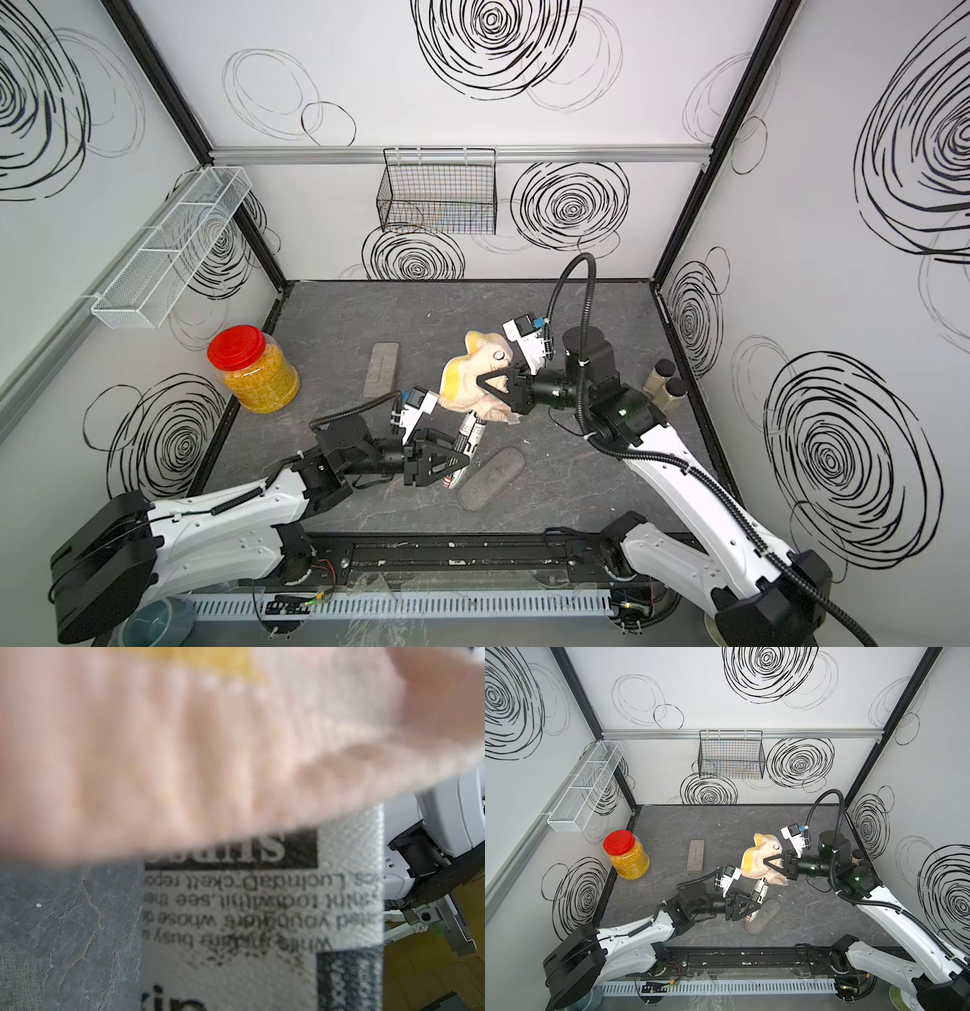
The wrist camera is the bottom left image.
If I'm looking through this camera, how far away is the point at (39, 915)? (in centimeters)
28.6

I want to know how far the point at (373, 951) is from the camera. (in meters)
0.057

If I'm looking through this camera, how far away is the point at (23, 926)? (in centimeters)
26.9

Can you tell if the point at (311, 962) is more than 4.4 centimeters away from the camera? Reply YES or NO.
YES

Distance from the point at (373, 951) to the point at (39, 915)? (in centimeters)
32.8

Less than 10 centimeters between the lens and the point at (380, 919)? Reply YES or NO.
YES

